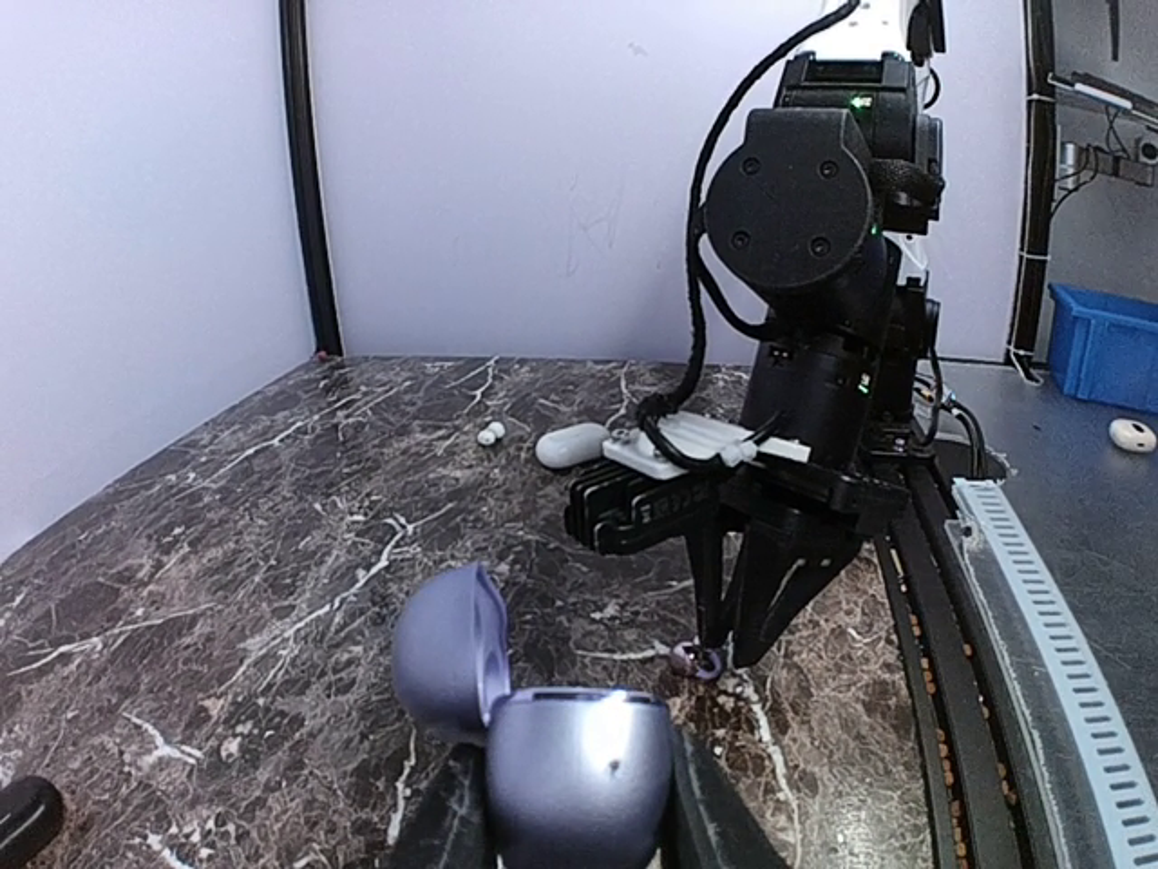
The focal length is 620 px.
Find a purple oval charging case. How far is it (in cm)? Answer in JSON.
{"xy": [552, 750], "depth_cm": 7.3}
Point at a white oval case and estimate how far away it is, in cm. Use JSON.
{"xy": [570, 444], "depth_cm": 51.3}
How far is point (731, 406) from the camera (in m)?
0.610
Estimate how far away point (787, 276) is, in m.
0.182
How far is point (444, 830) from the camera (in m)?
0.065
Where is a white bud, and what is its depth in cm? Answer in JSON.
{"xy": [487, 433], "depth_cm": 56.8}
